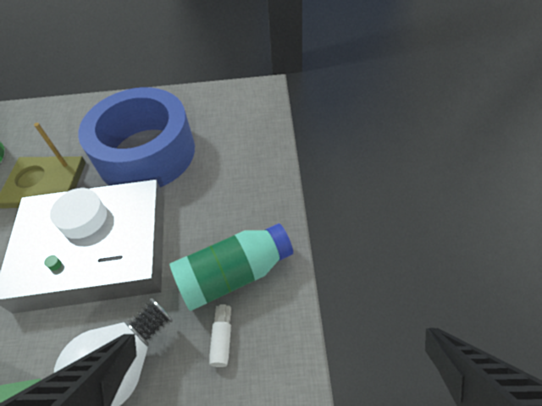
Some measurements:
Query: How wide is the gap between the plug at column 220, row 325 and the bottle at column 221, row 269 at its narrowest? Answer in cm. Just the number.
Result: 0.5
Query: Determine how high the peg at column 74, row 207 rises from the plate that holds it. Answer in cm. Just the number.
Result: 1.6
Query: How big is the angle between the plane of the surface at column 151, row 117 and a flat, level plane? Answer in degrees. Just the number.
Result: 90
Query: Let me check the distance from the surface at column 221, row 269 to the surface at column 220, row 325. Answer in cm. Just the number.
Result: 4.4
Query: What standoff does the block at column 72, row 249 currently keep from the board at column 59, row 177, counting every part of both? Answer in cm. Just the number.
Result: 0.4
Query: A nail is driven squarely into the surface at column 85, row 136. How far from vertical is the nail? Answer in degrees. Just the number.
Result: 0
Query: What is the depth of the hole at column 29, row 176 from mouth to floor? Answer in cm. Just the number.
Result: 0.6
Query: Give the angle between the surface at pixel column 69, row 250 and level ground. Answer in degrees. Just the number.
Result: 0
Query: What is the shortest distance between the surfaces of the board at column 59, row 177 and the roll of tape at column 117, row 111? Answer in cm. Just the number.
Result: 1.3
